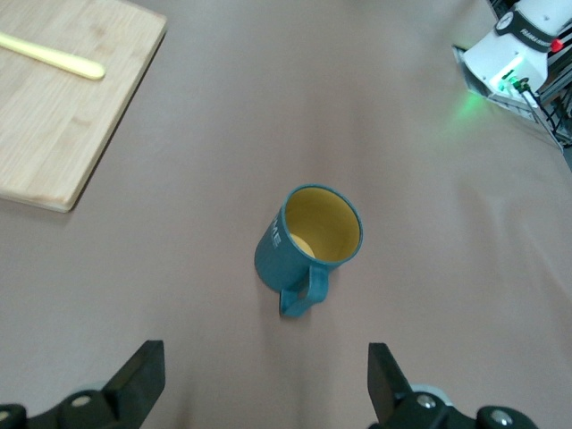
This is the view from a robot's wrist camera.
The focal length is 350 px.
To grasp the cup at (x=315, y=234), the gripper must open about 7.2 centimeters.
The longest side of the cup at (x=315, y=234) is approximately 11.5 centimeters.
The estimated distance from the cup at (x=315, y=234) to the handle at (x=295, y=301) is 7.7 centimeters.
Judging by eye, the handle at (x=295, y=301) is 32.9 centimeters from the camera.
